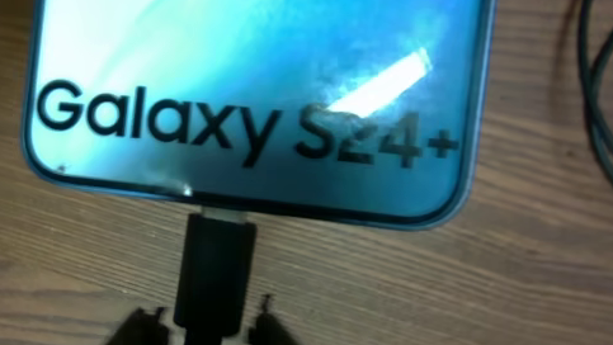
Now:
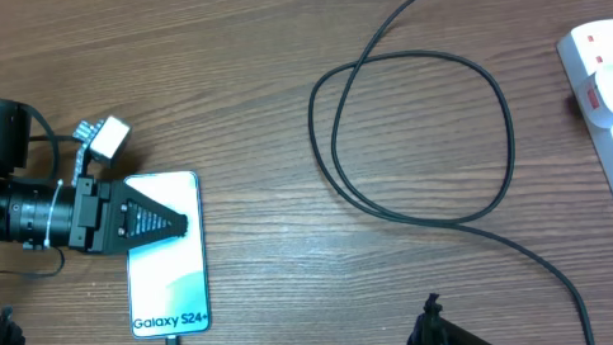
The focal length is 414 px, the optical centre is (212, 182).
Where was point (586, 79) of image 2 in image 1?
out of view
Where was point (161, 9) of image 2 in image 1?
out of view
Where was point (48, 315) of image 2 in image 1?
[41, 192]
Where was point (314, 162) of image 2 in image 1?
[547, 87]
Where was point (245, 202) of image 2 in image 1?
hidden
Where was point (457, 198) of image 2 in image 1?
out of view
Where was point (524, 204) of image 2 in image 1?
out of view
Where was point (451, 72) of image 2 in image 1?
out of view
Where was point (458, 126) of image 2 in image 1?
out of view
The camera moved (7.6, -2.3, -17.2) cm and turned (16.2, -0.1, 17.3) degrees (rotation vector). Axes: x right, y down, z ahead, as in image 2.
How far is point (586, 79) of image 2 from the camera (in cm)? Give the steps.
Same point in image 1: out of view, so can't triangulate
Estimated depth ≈ 35.9 cm
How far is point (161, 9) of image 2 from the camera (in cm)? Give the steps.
Same point in image 1: out of view, so can't triangulate
Estimated depth ≈ 51.2 cm
